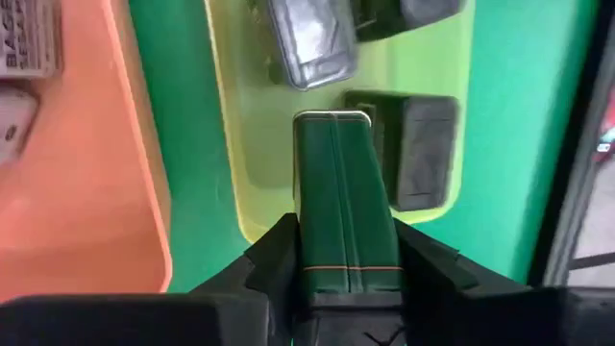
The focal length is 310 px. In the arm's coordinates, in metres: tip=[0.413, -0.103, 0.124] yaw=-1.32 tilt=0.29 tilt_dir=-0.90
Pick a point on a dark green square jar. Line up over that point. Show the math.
Dark green square jar: at (334, 183)
Where the gripper would land: (283, 162)
Error right in the picture: about -0.007 m (measured parallel to the ground, though from here the point appears right of the landing spot)
Error up in the picture: about 0.018 m (measured parallel to the ground, though from here the point appears below the landing spot)
Picture right, in the arm's axes = (cos(yaw), sin(yaw)) = (cos(-1.32), sin(-1.32)) = (0.248, -0.969)
Picture up, in the arm's axes = (-sin(yaw), cos(yaw)) = (0.969, 0.248)
Move = error right * picture right + error up * picture up = -0.007 * (0.248, -0.969) + 0.018 * (0.969, 0.248) = (0.016, 0.011) m
New position = tip + move = (0.413, -0.103) + (0.016, 0.011) = (0.429, -0.092) m
Distance to move = sqrt(0.016^2 + 0.011^2) = 0.019 m
Lined up before moving (within 0.02 m)? 0.019 < 0.02, so yes
